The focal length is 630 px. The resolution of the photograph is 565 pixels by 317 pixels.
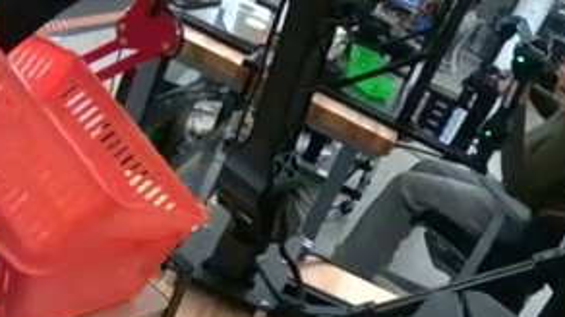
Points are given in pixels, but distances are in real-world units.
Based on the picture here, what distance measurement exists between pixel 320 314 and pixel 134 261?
381 millimetres

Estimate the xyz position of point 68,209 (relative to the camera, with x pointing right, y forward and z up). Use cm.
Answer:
(-10.4, 34.0, -2.7)

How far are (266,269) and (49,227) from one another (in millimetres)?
430

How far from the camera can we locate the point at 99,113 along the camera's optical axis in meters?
0.488

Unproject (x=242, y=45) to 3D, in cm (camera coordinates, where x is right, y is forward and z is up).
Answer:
(-10.1, 186.4, 31.6)

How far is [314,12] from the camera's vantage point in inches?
22.32

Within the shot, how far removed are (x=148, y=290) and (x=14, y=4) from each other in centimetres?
19.3

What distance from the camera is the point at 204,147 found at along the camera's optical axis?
2.969 meters

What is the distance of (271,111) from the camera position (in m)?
0.629

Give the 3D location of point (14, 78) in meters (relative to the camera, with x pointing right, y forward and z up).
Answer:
(-0.135, 0.363, 0.040)

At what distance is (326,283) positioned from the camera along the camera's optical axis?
2.745 ft

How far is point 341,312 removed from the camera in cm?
74.0

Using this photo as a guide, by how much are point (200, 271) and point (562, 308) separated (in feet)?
1.364

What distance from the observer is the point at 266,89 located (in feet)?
2.041

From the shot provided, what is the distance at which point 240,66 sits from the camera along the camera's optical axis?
1769 mm

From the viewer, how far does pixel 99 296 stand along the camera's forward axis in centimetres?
39.5

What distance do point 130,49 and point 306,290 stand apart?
1.118 feet
